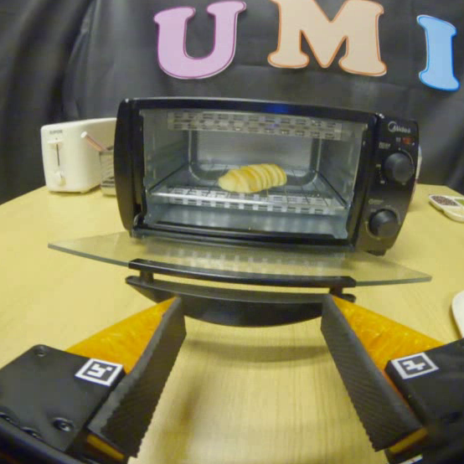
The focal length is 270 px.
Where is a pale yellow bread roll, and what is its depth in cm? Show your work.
Location: (257, 177)
Edges: (219, 184), (284, 173)
Size in the image = √((284 − 219)² + (184 − 173)²) = 66 px
Physical size ≈ 9.3 cm
Distance from the camera = focal length × physical size / size in the image = 270 × 9.3 / 66 = 38.0 cm
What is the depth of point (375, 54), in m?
0.66
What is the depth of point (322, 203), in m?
0.36
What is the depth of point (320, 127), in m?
0.32
